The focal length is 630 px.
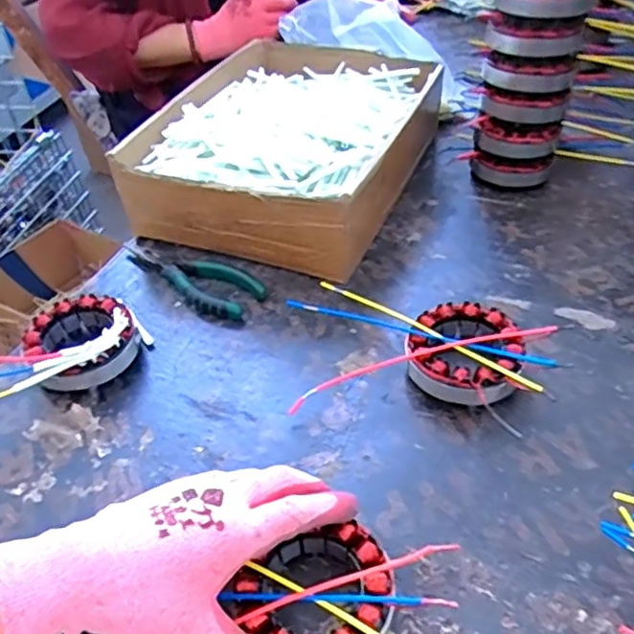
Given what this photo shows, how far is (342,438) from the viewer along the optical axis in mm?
443

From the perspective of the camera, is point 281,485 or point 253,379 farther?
point 253,379

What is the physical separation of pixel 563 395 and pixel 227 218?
0.322 metres

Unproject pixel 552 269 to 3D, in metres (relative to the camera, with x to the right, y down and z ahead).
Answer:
(0.214, -0.043, 0.572)

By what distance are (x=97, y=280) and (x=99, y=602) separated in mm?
370

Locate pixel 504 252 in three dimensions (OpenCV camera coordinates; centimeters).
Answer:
(17.6, -6.1, 59.2)

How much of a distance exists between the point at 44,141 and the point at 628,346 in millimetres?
1148

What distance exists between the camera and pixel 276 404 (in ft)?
1.533

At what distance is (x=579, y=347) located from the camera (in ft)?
1.621

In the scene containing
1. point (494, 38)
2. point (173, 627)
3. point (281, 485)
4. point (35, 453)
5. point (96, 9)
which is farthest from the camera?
point (96, 9)

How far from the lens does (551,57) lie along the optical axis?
22.94 inches

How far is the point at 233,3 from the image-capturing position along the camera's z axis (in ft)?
2.971

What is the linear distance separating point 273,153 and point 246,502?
0.339m

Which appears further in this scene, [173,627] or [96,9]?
[96,9]

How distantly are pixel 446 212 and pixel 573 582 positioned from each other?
385mm

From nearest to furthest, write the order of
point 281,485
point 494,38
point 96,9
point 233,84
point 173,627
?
point 173,627 < point 281,485 < point 494,38 < point 233,84 < point 96,9

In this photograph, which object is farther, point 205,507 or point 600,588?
point 600,588

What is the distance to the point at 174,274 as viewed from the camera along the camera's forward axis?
567mm

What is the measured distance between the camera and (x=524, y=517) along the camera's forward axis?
0.394 metres

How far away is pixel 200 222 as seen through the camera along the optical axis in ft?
1.935

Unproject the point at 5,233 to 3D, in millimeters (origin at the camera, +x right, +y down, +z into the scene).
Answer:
(-591, -159, 1193)

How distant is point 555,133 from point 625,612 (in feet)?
1.508

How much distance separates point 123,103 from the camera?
3.378ft
